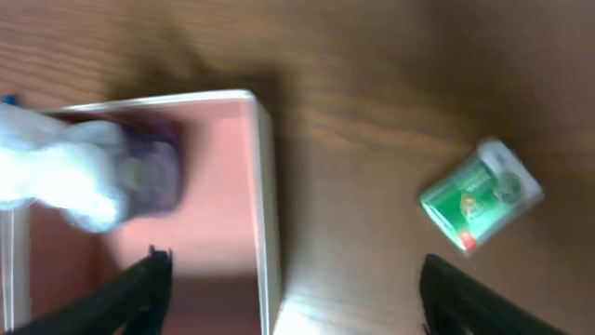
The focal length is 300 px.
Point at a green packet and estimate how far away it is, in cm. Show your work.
Position in the image: (479, 194)
Opposite edges: (442, 231), (521, 161)
Apparent span = sqrt((521 - 442)^2 + (231 - 161)^2) = 106 px
Physical span ≈ 9.1 cm
Depth = focal length * physical span / apparent span = 300 * 9.1 / 106 = 25.8 cm
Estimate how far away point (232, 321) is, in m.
0.297
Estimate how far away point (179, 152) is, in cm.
30.8
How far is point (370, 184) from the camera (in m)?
0.295
